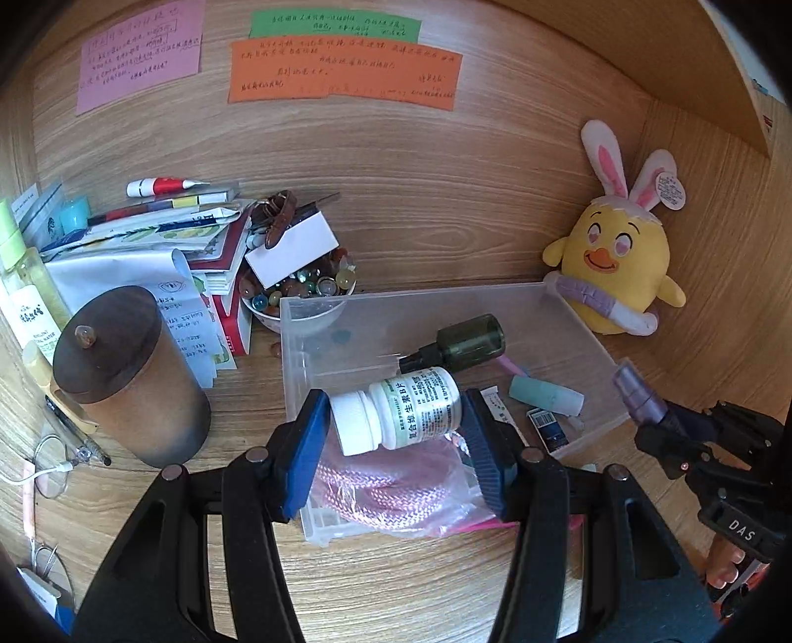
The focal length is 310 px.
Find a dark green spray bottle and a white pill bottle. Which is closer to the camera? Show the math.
Dark green spray bottle: pixel (458, 344), depth ≈ 25.5 cm
White pill bottle: pixel (396, 415), depth ≈ 10.9 cm
Comparison: 10.9 < 25.5
Closer: white pill bottle
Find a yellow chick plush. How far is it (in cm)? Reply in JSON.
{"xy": [619, 257], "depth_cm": 28.0}
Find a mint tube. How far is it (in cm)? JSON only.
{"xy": [547, 394], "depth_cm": 24.2}
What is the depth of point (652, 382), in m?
0.302
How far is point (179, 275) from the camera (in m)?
0.149
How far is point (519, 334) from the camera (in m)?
0.326
